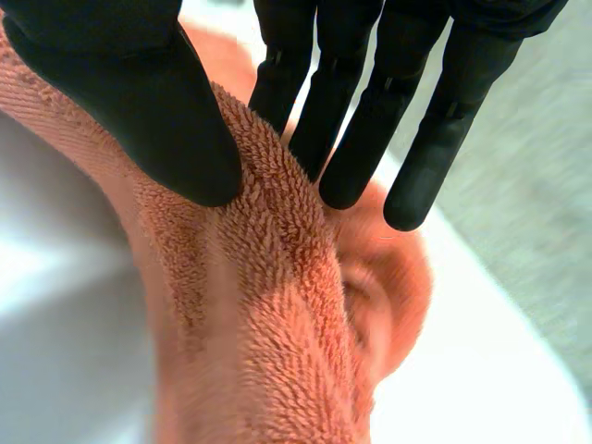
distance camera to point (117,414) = 150 millimeters.
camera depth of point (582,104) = 558 millimeters.
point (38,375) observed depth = 142 millimeters.
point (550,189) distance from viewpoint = 599 millimeters.
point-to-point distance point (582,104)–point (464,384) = 485 millimeters.
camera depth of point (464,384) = 350 millimeters.
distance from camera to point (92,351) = 158 millimeters.
